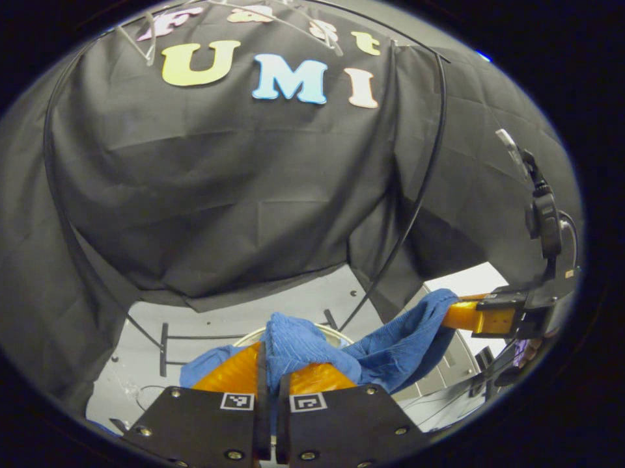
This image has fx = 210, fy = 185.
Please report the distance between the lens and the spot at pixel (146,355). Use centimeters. 54.9 cm
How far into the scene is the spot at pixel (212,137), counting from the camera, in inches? 25.7 in
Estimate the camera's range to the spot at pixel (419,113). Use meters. 0.849 m
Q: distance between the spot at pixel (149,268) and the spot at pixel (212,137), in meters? 0.778 m
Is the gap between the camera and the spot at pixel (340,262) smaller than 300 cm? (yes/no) yes
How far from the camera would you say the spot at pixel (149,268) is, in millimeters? 785 mm
